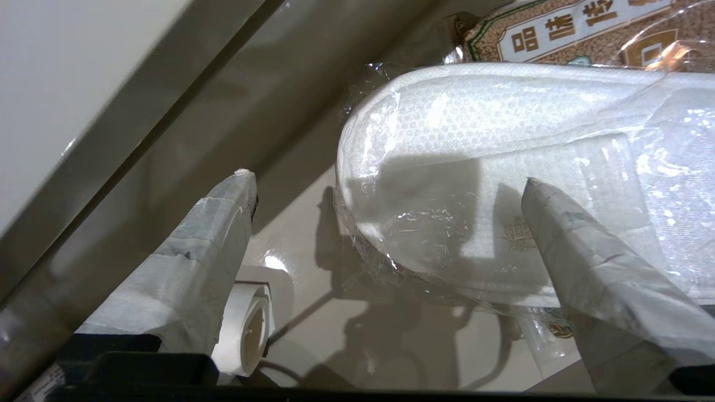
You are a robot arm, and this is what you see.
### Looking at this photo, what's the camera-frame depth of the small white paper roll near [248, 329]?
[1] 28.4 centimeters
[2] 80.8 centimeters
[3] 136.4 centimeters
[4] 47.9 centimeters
[1] 28.4 centimeters

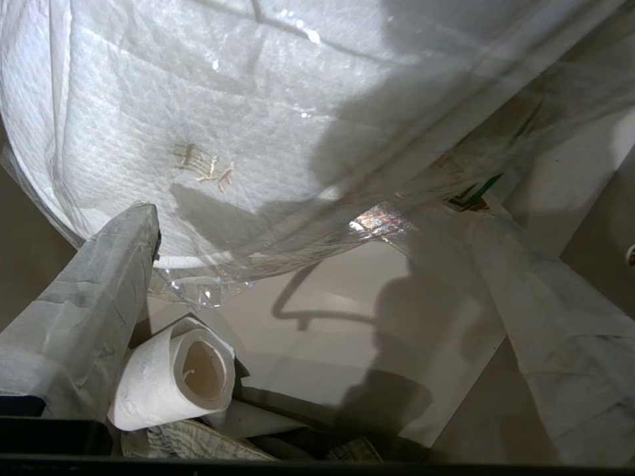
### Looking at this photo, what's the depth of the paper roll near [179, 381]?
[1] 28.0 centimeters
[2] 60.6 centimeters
[1] 28.0 centimeters

